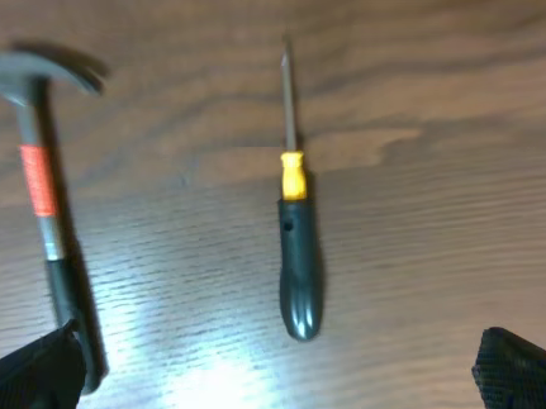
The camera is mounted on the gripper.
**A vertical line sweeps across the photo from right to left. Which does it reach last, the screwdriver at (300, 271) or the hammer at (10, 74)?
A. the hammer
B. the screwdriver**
A

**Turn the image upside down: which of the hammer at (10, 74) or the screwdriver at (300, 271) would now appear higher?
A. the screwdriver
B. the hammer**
A

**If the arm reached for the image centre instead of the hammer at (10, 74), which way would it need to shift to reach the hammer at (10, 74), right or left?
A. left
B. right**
A

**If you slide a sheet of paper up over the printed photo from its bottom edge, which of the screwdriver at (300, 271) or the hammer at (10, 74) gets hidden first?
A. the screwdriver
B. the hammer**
A

